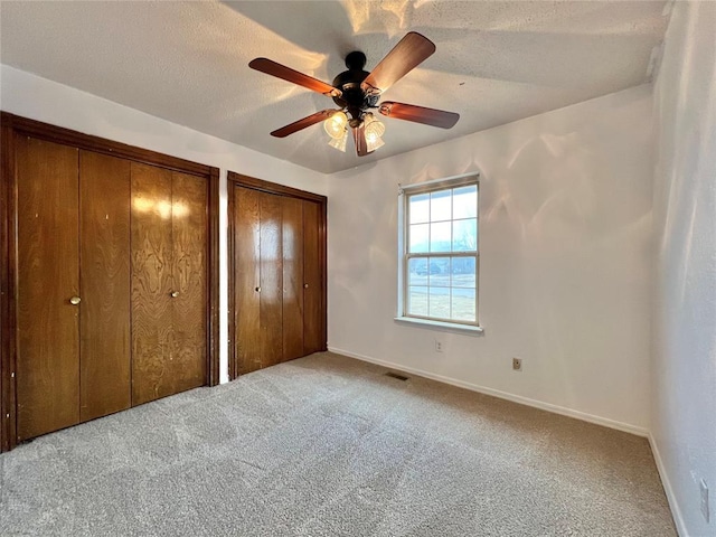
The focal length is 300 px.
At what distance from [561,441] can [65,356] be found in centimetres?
354

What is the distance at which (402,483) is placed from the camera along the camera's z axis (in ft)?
5.37

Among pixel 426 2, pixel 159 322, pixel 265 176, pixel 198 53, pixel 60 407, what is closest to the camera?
pixel 426 2

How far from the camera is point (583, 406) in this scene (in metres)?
2.32

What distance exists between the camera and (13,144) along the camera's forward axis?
1.97 metres

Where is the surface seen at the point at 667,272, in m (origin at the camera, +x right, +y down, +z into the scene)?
(1.68, 0.02, 1.63)

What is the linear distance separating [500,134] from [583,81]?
0.71m

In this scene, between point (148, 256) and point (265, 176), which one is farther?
point (265, 176)

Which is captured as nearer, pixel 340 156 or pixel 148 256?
pixel 148 256

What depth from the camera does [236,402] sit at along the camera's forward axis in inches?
103

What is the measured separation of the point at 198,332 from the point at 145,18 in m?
2.40

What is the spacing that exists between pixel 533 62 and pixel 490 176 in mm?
1015

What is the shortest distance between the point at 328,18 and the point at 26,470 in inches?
118

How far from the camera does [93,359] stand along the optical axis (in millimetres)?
2316

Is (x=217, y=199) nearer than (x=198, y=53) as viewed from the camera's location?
No

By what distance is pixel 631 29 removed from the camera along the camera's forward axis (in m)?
1.59

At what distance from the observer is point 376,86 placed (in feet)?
5.31

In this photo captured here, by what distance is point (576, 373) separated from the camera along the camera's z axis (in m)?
2.35

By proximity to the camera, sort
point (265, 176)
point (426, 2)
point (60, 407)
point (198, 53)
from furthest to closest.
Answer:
point (265, 176) → point (60, 407) → point (198, 53) → point (426, 2)

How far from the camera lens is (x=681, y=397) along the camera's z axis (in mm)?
1358

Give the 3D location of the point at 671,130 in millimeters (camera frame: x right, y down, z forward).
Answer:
(1643, -724, 1572)

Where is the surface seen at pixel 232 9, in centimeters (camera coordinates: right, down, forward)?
(-62, -128, 148)

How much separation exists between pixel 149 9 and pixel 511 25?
1845mm
